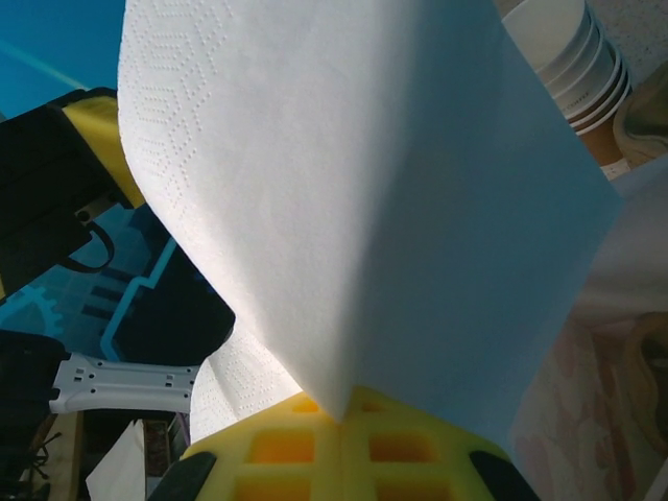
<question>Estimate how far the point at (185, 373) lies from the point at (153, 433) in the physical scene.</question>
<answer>roughly 0.428 meters</answer>
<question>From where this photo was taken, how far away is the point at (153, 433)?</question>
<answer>roughly 0.870 meters</answer>
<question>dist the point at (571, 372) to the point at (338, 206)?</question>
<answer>roughly 0.296 meters</answer>
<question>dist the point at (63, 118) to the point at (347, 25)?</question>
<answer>roughly 0.185 meters</answer>
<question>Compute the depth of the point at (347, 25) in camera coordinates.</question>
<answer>roughly 0.077 meters</answer>
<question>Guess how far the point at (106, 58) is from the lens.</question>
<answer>roughly 0.611 meters</answer>
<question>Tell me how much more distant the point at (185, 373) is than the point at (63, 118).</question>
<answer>roughly 0.355 meters</answer>
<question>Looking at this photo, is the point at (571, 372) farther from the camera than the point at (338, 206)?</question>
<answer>yes</answer>
